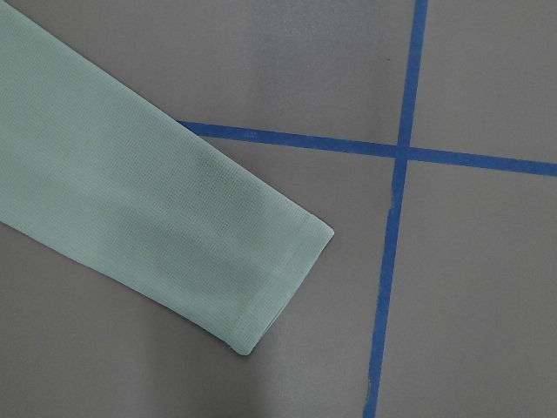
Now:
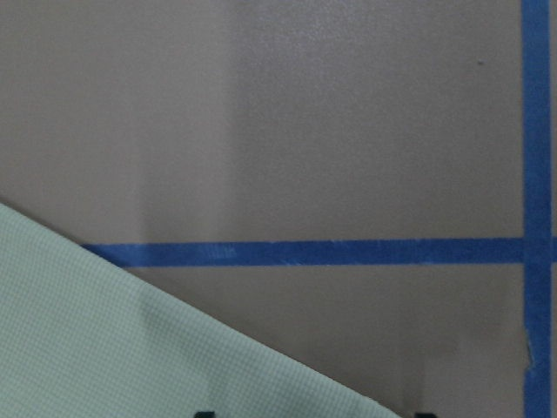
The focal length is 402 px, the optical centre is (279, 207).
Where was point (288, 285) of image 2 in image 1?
[281, 155]
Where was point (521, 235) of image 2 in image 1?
[396, 144]
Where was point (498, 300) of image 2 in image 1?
[380, 174]
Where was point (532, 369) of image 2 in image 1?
[392, 209]
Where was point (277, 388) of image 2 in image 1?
[269, 203]
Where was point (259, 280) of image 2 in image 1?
[267, 151]
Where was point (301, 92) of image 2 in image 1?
[301, 59]
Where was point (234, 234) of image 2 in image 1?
[257, 126]
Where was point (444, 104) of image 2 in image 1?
[369, 76]
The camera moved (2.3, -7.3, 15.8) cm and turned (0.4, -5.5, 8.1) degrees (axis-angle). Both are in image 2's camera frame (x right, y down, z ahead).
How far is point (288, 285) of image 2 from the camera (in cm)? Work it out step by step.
In image 1: (281, 155)
Lens distortion: small
Corrected for the turn = (281, 155) rotated by (-0.4, 5.5, -8.1) degrees = (312, 155)
Parallax in y = 155 − 285 = -130 px
Pixels from centre = 155 − 207 = -52 px
Depth = (focal length × move down − pixels from centre × move ahead) ÷ parallax = (402 × (-7.3) − (-52) × 15.8) ÷ (-130) = (-2934.6 − (-821.6)) ÷ (-130) = -2113 ÷ (-130) = 16.3 cm
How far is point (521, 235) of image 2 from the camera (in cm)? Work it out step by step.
In image 1: (396, 144)
Lens distortion: small
Corrected for the turn = (396, 144) rotated by (-0.4, 5.5, -8.1) degrees = (429, 126)
Parallax in y = 126 − 235 = -109 px
Pixels from centre = 126 − 207 = -81 px
Depth = (focal length × move down − pixels from centre × move ahead) ÷ parallax = (402 × (-7.3) − (-81) × 15.8) ÷ (-109) = (-2934.6 − (-1279.8)) ÷ (-109) = -1654.8 ÷ (-109) = 15.2 cm
